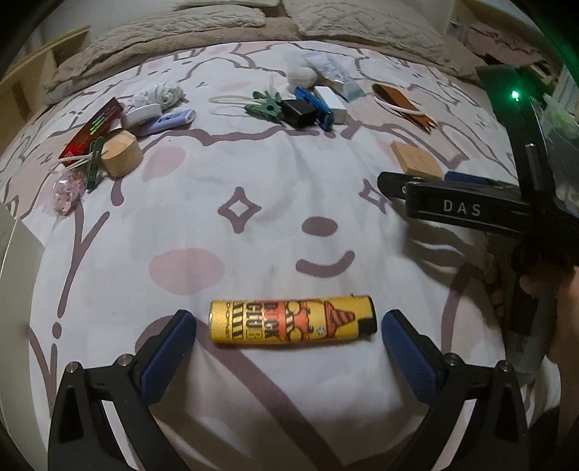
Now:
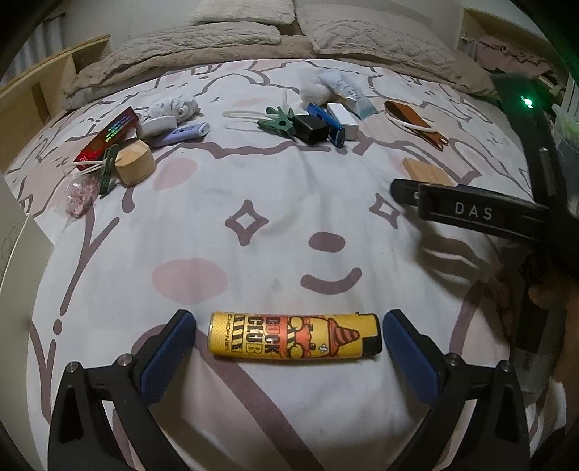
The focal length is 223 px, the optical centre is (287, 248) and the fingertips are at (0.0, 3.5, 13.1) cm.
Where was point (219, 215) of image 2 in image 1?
[211, 203]
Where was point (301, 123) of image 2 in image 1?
[289, 107]
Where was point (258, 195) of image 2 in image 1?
[249, 181]
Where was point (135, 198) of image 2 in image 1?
[124, 190]
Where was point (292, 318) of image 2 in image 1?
[289, 302]
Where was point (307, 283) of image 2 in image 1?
[302, 268]
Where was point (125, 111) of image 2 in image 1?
[109, 102]
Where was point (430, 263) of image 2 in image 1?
[420, 248]
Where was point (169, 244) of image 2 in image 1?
[164, 235]
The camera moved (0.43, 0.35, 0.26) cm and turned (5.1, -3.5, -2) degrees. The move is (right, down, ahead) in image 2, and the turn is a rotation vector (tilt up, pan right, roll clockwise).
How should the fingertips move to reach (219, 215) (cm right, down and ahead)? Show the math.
Same point in image 1: (211, 203)
Lens distortion: small
With the camera's turn undone = (211, 203) rotated by (-5.1, 3.5, 2) degrees = (228, 222)
Disparity in x = 228 − 219 = 9 px, too small to triangulate
Depth by eye ≈ 14.0 cm
Right of the camera ≈ -4.4 cm
Down from the camera ≈ -2.2 cm
From the fingertips = (right, down, depth) − fingertips = (-4.4, -2.2, 14.0) − (0.0, 3.5, 13.1) = (-4.4, -5.7, 0.9) cm
Between the fingers? no
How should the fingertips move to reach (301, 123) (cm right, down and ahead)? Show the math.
Same point in image 1: (289, 107)
Lens distortion: too large to triangulate
Depth by eye ≈ 18.7 cm
Right of the camera ≈ 1.3 cm
Down from the camera ≈ -11.9 cm
From the fingertips = (right, down, depth) − fingertips = (1.3, -11.9, 18.7) − (0.0, 3.5, 13.1) = (1.3, -15.4, 5.6) cm
Between the fingers? no
